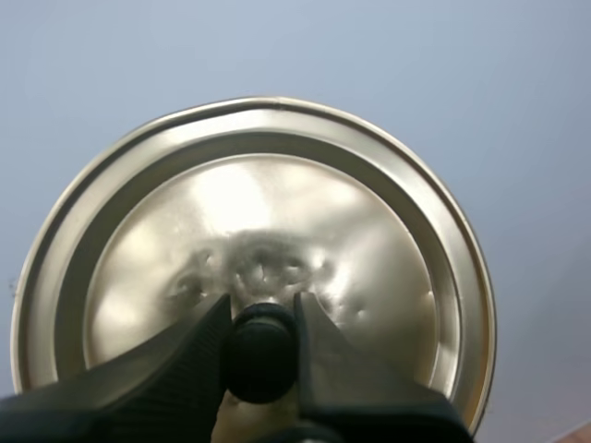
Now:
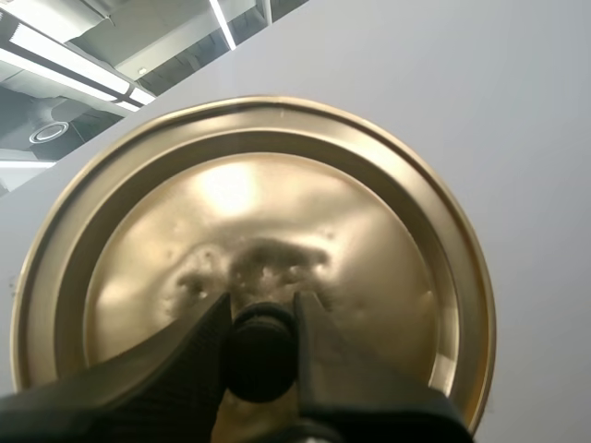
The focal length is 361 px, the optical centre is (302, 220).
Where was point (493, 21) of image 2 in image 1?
out of view
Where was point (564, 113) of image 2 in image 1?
out of view
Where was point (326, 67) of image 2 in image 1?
out of view
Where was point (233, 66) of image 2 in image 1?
out of view
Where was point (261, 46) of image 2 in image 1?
out of view
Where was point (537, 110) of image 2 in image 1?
out of view
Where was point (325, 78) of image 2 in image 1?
out of view
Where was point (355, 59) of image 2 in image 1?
out of view
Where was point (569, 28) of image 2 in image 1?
out of view
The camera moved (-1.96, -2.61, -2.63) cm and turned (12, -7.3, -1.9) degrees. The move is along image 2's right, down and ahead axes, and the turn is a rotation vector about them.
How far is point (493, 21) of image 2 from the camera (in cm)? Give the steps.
In image 1: out of view, so can't triangulate
Depth ≈ 37.6 cm
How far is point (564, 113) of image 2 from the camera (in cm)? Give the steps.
In image 1: out of view, so can't triangulate
Depth ≈ 35.2 cm
